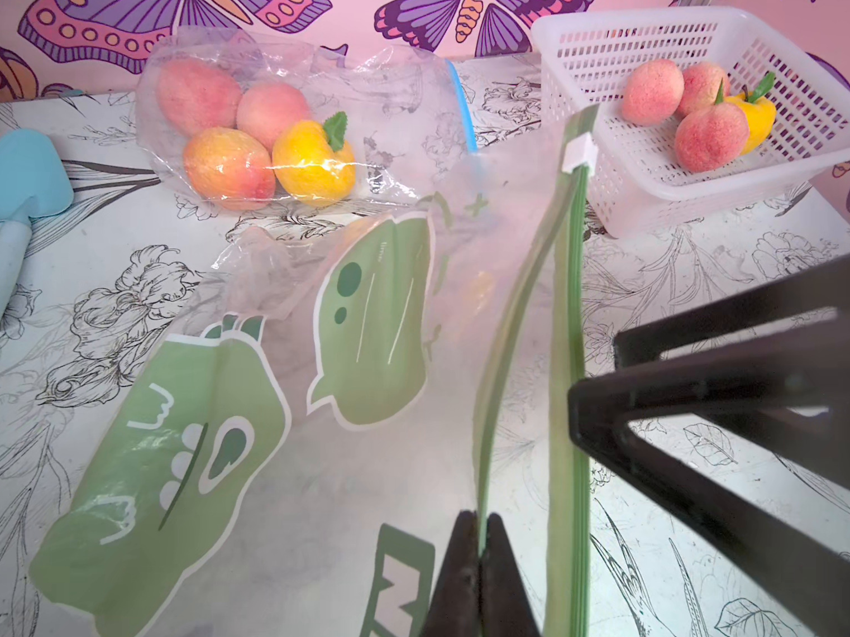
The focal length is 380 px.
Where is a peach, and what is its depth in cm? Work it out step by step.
Position in the image: (225, 159)
Edges: (215, 202), (246, 134)
Span in pixels = sqrt((246 - 215)**2 + (202 - 134)**2) = 75 px
Real span ~ 6.2 cm
Distance = focal length * real span / span in pixels = 380 * 6.2 / 75 = 31.4 cm
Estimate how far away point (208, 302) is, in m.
0.32
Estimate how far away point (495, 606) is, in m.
0.07
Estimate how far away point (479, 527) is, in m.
0.09
